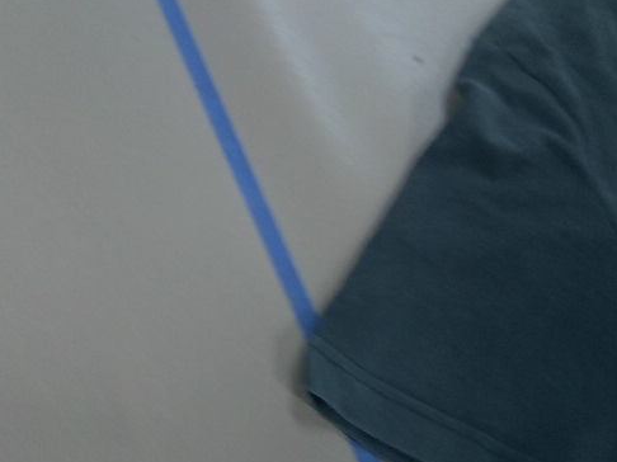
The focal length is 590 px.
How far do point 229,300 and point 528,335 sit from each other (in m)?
0.143

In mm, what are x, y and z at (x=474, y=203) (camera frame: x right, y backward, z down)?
(83, -304, -14)

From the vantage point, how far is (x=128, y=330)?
25.2 cm

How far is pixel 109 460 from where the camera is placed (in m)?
0.234

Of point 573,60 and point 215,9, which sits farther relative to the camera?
point 573,60

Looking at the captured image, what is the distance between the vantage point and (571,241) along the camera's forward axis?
306 millimetres

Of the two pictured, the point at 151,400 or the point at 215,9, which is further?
the point at 215,9

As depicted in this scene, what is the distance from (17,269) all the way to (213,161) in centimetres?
10.2

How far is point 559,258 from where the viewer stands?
30.2 centimetres

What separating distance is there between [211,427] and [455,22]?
0.840 feet

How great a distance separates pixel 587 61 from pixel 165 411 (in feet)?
0.967

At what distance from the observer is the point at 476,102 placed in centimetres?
32.6

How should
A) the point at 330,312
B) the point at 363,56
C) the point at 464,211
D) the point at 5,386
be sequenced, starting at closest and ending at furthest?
1. the point at 5,386
2. the point at 330,312
3. the point at 464,211
4. the point at 363,56

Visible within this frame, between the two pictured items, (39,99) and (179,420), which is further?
(39,99)

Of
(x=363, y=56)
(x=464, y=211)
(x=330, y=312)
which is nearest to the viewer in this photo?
(x=330, y=312)

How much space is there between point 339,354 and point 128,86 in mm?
165

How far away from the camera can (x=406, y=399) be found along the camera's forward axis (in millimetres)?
263

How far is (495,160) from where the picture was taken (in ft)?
1.030

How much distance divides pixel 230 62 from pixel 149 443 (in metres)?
0.189

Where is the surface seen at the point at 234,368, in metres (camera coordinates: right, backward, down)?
(-0.032, -0.256, 0.060)

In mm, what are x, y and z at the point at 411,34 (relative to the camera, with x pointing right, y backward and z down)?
(57, -334, -109)

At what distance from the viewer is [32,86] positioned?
27.9cm

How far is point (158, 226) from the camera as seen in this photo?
269 mm
